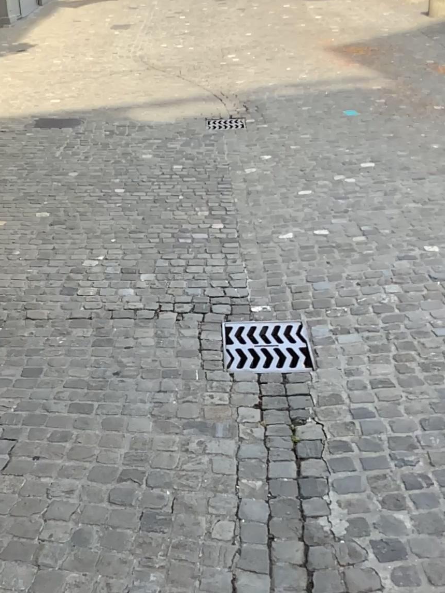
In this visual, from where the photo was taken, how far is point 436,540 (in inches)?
92.0

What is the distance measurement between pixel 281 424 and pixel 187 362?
0.62 meters

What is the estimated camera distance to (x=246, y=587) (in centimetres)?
219

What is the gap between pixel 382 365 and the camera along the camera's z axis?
3.38 m

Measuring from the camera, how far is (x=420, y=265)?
4.37 meters

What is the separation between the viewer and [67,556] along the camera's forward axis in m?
2.28

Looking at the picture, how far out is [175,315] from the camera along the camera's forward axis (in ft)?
12.8

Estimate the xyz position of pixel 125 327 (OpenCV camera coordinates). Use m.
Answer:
(-0.45, 0.14, 3.78)

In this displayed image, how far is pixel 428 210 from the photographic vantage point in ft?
16.8

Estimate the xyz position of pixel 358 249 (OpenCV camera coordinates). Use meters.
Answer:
(0.75, -0.25, 4.64)

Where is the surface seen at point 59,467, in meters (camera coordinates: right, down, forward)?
(-0.55, 0.57, 2.71)

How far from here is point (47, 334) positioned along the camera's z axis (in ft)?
12.1

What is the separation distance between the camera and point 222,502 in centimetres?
255
